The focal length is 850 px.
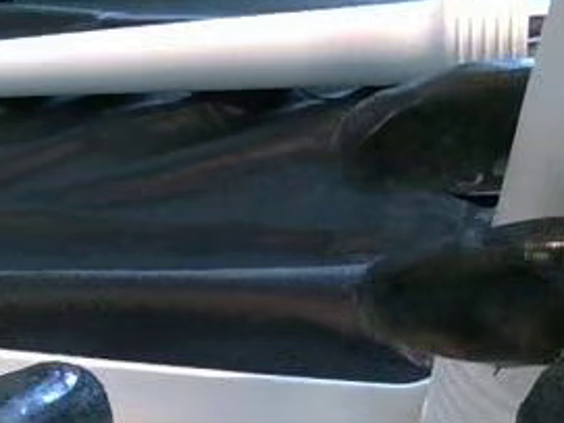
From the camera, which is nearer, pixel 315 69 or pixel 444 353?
pixel 444 353

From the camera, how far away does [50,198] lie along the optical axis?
37.6 cm

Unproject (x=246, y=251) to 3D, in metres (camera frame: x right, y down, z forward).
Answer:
(-0.014, 0.015, 0.324)

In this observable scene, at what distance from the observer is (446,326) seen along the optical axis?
15.2 centimetres

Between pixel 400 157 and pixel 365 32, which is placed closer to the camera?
pixel 400 157

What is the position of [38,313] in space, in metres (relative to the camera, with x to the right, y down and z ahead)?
(-0.090, 0.038, 0.306)

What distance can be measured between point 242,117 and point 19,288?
152mm

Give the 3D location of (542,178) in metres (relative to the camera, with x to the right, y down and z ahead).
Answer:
(0.051, -0.006, 0.169)

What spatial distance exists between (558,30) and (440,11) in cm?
26.3

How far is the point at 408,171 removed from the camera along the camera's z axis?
7.84 inches

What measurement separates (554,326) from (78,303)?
204 mm

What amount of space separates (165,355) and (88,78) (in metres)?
0.222

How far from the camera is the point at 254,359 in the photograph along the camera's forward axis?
0.286 m

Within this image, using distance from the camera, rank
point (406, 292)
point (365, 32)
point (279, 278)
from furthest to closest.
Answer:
point (365, 32) > point (279, 278) > point (406, 292)

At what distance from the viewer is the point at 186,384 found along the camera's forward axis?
0.242m

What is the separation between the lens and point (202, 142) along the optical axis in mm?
404

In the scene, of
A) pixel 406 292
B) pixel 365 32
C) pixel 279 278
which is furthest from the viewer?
pixel 365 32

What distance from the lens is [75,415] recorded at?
0.089m

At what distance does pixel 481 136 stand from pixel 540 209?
3.2 centimetres

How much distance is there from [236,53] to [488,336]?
0.317 m

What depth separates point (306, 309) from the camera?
296 millimetres

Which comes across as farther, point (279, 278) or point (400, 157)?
point (279, 278)

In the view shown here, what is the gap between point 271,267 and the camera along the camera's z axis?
0.313 metres
